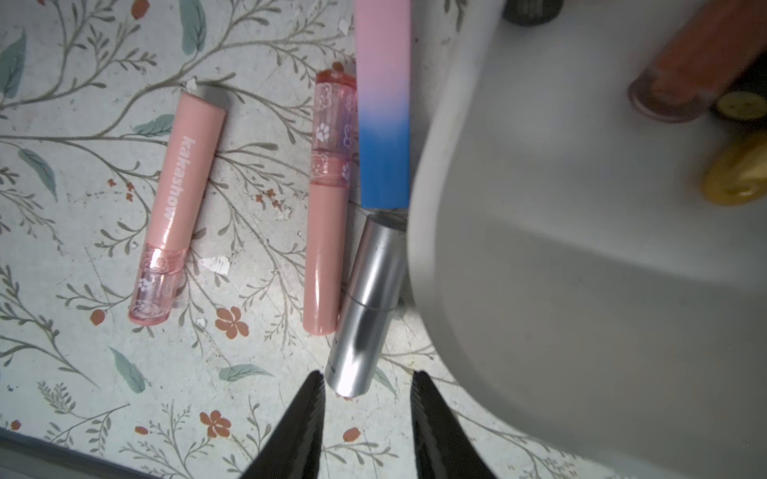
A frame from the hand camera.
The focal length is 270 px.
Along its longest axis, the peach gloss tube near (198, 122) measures 11 centimetres.
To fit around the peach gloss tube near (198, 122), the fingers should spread 2 centimetres.
